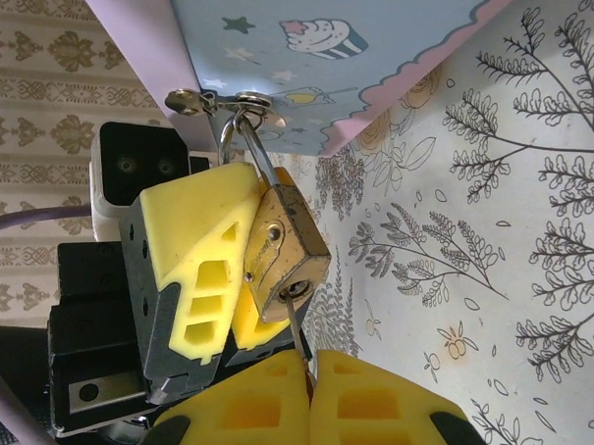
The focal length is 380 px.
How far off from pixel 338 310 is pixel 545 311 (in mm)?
144

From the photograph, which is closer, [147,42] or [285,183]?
[147,42]

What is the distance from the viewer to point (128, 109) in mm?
693

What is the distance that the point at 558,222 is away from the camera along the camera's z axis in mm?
86

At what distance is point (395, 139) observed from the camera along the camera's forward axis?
0.521 ft

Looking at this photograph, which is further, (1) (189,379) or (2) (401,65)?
(1) (189,379)

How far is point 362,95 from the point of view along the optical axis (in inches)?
4.69

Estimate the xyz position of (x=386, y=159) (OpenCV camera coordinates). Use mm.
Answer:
(39, -28, 167)

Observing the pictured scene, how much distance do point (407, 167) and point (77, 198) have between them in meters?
0.685

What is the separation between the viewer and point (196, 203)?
0.356 feet

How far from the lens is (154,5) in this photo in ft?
0.249

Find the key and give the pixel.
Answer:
[296, 329]

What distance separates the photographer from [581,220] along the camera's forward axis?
8.0cm

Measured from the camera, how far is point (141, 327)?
0.393ft

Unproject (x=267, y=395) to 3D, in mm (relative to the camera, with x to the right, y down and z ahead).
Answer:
(-5, 32, 70)

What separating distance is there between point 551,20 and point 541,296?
6.5cm

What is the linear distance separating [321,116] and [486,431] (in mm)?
113

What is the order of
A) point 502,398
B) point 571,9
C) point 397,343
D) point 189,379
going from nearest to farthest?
point 571,9 → point 502,398 → point 189,379 → point 397,343

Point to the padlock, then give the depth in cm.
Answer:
(287, 249), 9.6 cm
